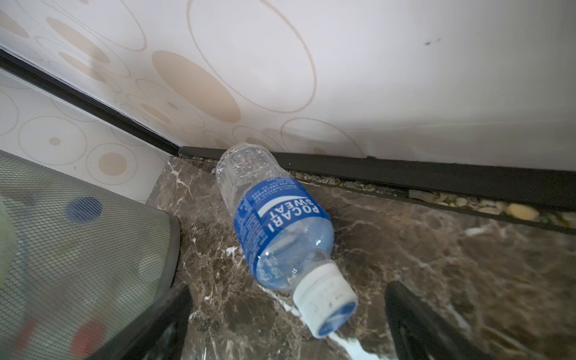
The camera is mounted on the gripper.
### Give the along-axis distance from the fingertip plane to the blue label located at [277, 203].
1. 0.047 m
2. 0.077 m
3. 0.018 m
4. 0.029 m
1.

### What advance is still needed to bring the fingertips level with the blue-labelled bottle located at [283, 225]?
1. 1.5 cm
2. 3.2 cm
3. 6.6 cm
2.

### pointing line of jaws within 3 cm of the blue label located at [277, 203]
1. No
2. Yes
2.

